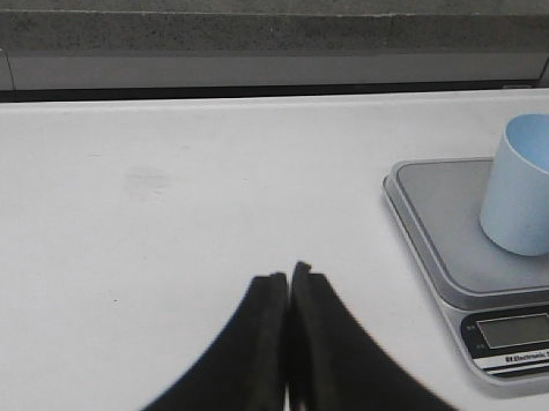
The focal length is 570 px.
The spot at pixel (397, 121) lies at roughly 58 centimeters from the camera.
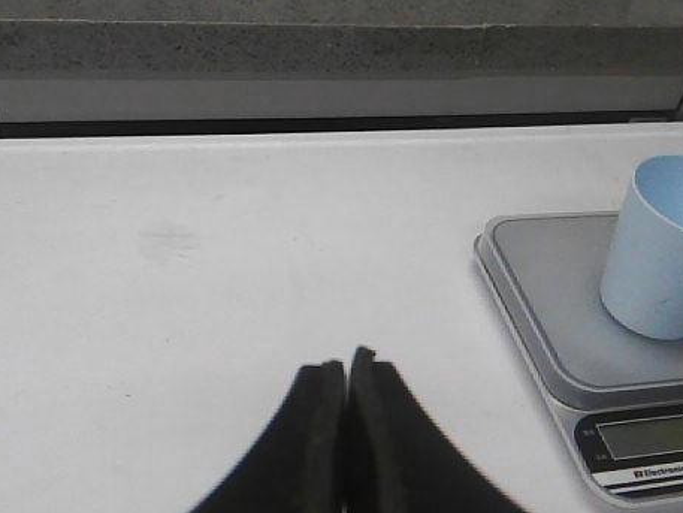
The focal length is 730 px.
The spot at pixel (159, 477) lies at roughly 36 centimeters from the camera.
